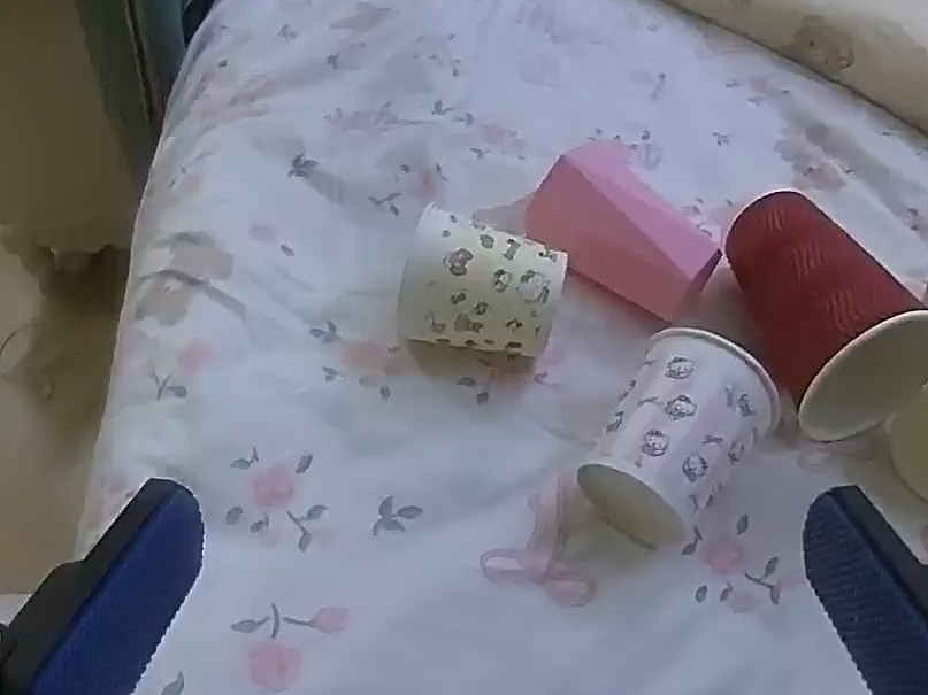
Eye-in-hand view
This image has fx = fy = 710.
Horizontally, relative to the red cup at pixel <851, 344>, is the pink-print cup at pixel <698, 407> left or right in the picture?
left

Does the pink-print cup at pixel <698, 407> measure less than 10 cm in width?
yes

